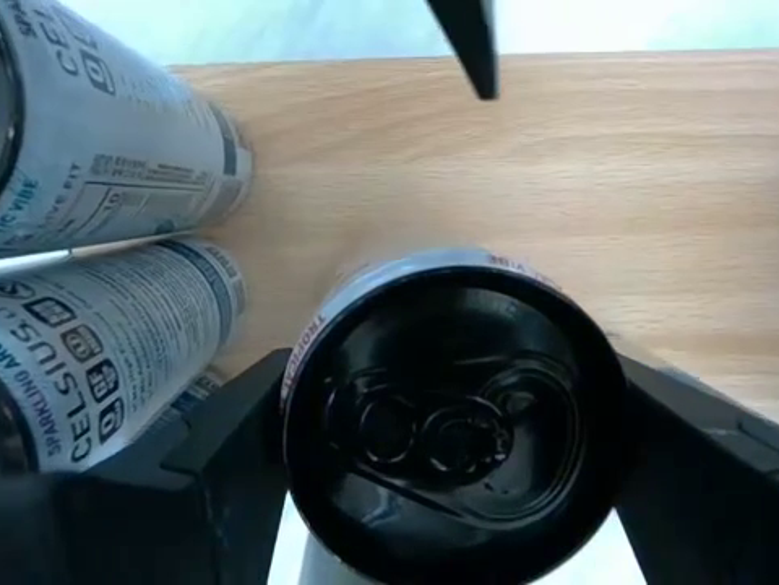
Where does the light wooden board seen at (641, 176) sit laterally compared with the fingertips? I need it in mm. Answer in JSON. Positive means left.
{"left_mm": -104}
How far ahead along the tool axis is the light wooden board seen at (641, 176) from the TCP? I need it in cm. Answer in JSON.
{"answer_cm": 14.4}
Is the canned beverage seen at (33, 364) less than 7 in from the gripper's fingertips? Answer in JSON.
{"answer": true}
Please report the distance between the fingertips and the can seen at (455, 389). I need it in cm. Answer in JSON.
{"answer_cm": 2.6}
